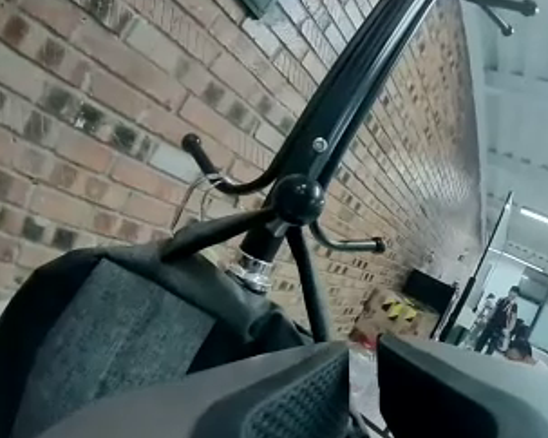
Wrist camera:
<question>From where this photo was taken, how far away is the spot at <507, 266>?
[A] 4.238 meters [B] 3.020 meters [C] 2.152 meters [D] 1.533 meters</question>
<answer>B</answer>
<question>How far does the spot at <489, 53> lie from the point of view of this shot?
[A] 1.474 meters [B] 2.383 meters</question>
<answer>A</answer>
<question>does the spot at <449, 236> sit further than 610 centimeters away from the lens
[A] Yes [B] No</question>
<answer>B</answer>
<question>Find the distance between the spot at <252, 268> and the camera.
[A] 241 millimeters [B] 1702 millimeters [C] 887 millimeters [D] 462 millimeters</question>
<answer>A</answer>
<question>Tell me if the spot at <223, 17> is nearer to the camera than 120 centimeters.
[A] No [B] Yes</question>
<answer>B</answer>
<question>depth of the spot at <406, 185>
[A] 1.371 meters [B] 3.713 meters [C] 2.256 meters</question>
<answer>A</answer>
